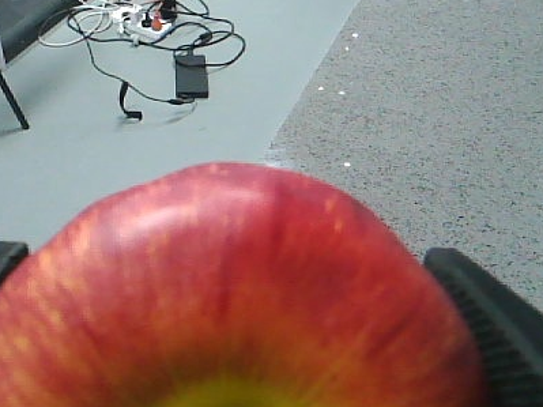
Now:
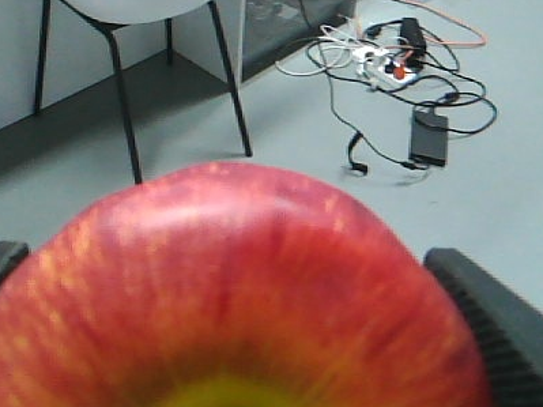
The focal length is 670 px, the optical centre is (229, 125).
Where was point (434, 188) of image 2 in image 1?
[202, 117]
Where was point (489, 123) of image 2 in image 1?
[240, 53]
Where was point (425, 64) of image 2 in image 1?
[178, 13]
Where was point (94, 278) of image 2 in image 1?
moved
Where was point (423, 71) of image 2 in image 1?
[178, 20]
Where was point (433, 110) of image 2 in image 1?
[191, 52]
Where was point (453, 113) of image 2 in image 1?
[209, 51]
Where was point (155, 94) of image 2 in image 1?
out of view
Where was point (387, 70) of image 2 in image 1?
[144, 24]
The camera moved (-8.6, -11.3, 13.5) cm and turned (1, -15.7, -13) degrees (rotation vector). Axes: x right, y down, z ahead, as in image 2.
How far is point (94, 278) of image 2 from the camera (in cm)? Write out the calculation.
Same point in image 1: it moved, so can't triangulate
Estimated depth ~ 8.9 cm
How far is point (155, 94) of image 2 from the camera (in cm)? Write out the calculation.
Same point in image 1: out of view, so can't triangulate
Estimated depth ~ 207.8 cm
